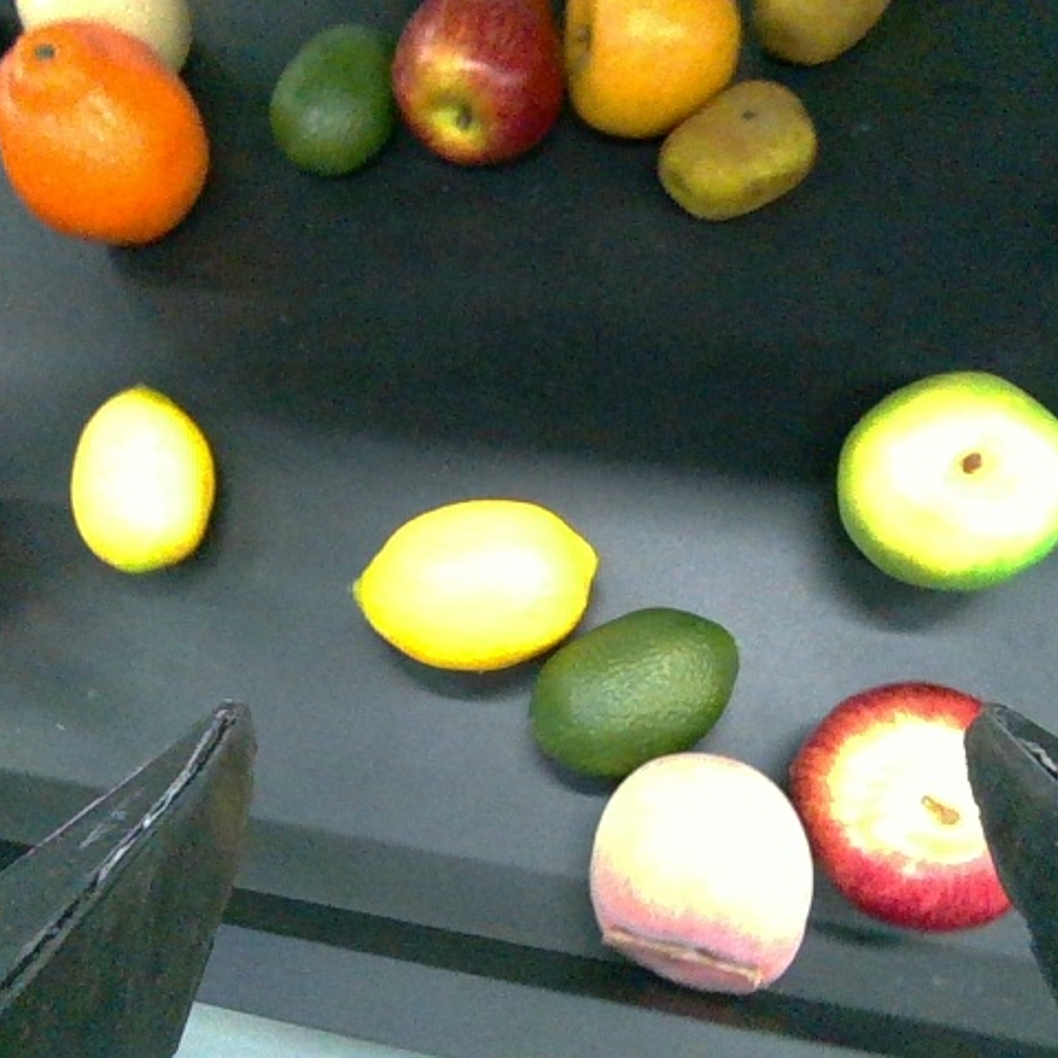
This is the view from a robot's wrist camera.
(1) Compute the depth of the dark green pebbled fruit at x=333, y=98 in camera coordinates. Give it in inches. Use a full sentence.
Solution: The z-distance from the camera to the dark green pebbled fruit at x=333, y=98 is 16.5 inches.
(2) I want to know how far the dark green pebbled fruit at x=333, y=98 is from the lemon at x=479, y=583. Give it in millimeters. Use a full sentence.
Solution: As the crow flies, the dark green pebbled fruit at x=333, y=98 to the lemon at x=479, y=583 is 260 millimeters.
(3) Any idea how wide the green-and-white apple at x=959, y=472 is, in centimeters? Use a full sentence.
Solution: The breadth of the green-and-white apple at x=959, y=472 is about 7.8 centimeters.
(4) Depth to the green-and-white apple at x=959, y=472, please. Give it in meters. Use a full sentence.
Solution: From the viewpoint of this photo, the green-and-white apple at x=959, y=472 is 0.307 meters away.
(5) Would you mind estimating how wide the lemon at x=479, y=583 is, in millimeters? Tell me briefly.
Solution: The lemon at x=479, y=583 has a width of 77 millimeters.
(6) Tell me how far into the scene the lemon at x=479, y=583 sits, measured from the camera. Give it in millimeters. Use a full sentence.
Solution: Measured from the camera, the lemon at x=479, y=583 is 321 millimeters away.
